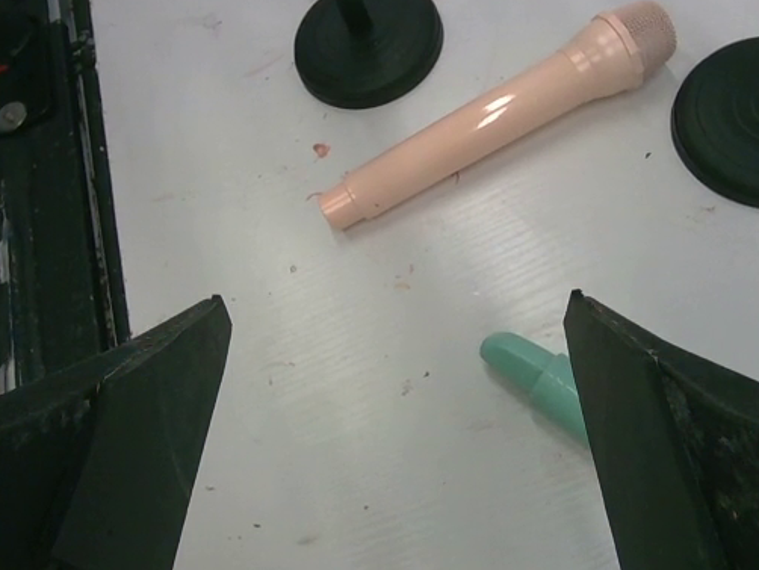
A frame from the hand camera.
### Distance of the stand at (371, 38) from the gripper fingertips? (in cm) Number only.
30.8

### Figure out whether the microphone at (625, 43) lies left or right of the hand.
right

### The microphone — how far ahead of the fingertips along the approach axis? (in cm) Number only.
21.8

